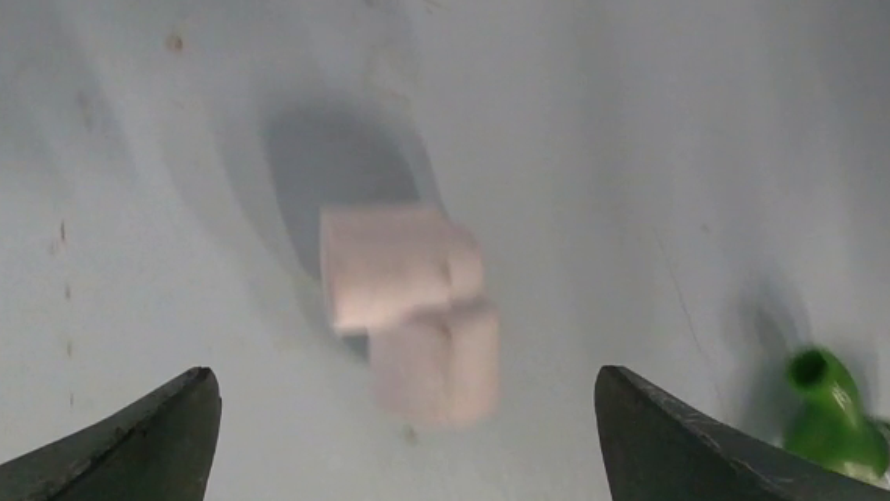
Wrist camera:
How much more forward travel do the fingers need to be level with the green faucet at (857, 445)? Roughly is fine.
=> 4 centimetres.
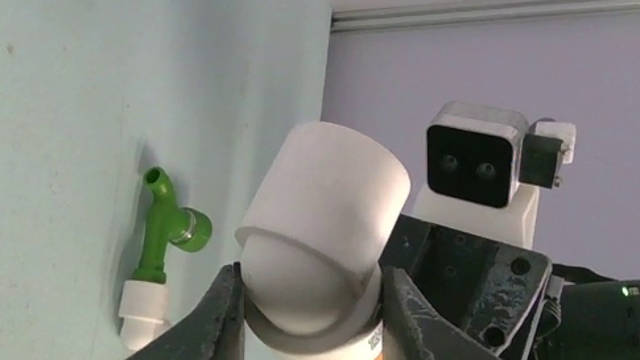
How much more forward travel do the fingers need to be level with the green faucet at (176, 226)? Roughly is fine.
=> 22 centimetres.
